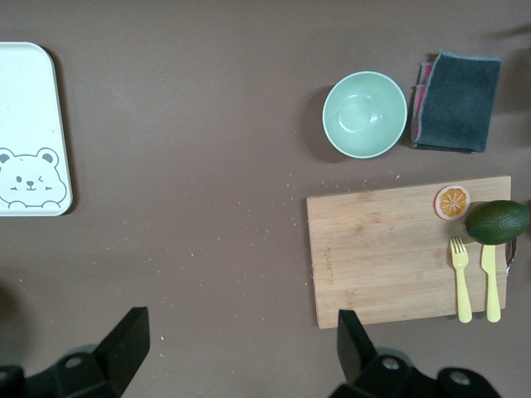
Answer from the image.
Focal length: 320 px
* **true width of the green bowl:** 12 centimetres
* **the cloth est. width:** 12 centimetres
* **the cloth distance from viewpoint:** 48 centimetres
